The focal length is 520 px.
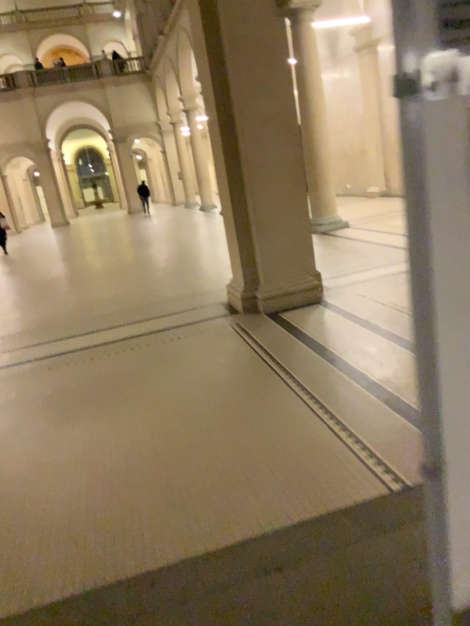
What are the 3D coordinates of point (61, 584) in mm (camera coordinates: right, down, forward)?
(-730, 1178, 2188)

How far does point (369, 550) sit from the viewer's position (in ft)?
6.90

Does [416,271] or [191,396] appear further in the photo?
[191,396]

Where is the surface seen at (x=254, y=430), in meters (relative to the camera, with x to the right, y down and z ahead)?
(0.13, 0.77, 3.19)

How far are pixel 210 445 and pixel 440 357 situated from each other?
2.46 metres

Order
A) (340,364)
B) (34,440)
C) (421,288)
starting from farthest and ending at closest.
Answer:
(340,364) → (34,440) → (421,288)

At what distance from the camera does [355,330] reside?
465 cm

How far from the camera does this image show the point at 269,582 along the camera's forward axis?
203 cm

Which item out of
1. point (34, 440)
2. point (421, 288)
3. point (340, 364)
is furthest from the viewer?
point (340, 364)

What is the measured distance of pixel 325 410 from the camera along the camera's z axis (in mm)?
3270

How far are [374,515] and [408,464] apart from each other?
0.42 metres

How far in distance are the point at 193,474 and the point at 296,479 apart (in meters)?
0.57

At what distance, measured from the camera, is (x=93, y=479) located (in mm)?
2943

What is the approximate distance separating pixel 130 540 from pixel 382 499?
118 centimetres

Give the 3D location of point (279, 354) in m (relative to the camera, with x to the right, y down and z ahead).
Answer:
(0.38, 0.41, 4.40)

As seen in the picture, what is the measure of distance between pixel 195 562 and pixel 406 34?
212cm

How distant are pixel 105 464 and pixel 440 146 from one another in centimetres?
283

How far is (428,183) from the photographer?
2.42 feet

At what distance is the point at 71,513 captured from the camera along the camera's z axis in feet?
8.71

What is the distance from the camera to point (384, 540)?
84.1 inches

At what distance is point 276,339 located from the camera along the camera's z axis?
188 inches
